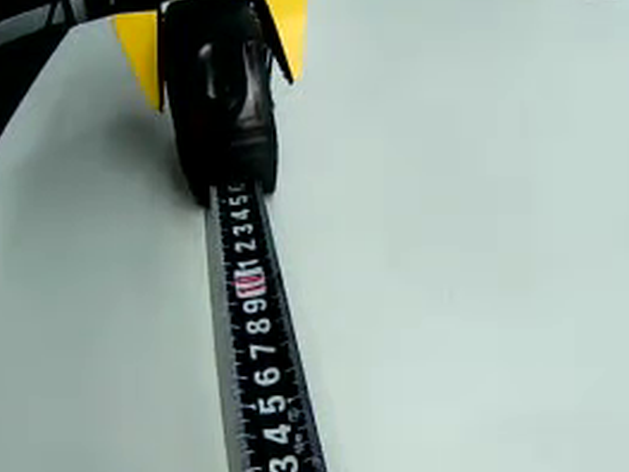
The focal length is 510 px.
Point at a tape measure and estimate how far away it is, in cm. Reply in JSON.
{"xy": [272, 427], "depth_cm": 14.0}
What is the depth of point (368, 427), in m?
0.15
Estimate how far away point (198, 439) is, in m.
0.15
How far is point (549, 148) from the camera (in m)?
0.25
